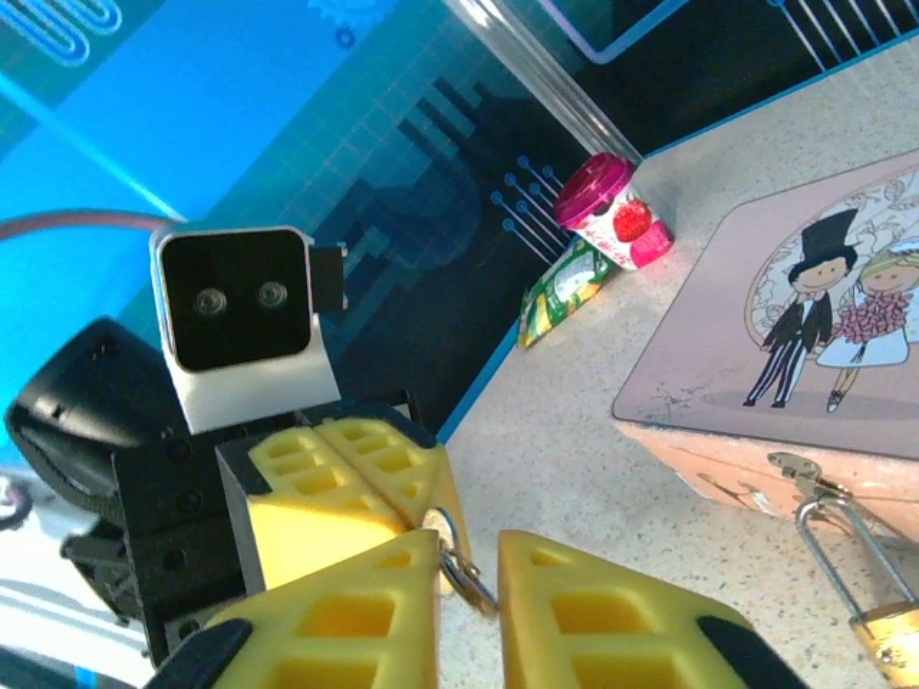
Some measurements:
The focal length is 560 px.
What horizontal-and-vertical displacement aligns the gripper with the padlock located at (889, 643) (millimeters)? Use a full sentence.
The in-plane displacement between the gripper axis and the padlock located at (889, 643) amounts to 163 mm right and 125 mm down.

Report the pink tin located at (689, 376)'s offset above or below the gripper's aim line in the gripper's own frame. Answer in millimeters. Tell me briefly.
Shift 73 mm down.

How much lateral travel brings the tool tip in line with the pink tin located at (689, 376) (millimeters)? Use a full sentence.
Taken left-right from the claw, the pink tin located at (689, 376) is located 120 mm right.

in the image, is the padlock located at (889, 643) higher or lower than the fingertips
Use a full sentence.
The padlock located at (889, 643) is lower in the image.

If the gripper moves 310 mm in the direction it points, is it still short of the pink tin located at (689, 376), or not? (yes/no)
no

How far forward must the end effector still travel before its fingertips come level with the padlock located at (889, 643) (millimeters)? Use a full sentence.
The remaining forward travel before the fingers are even with the padlock located at (889, 643) is 75 mm.

